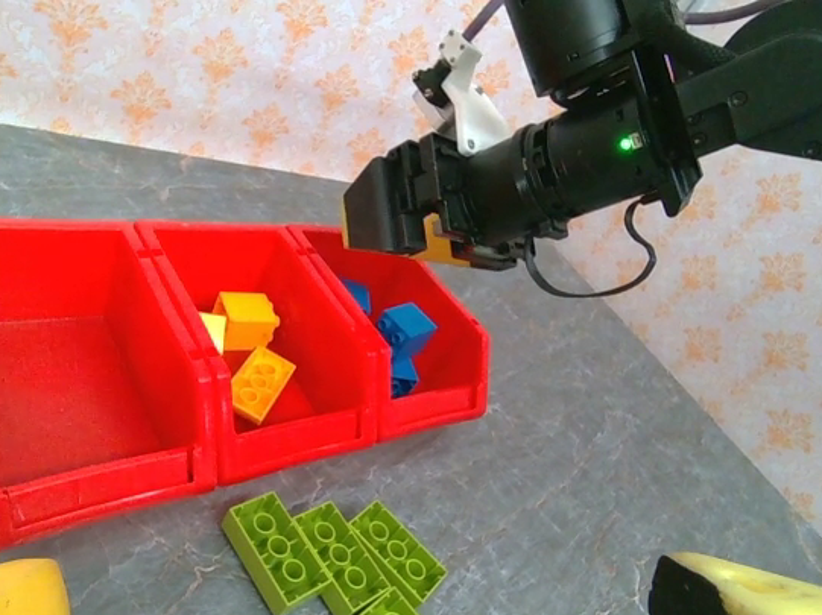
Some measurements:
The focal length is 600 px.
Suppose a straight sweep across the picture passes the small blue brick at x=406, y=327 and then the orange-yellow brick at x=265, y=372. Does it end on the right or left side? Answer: left
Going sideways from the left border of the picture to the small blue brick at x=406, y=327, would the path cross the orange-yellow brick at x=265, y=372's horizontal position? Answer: yes
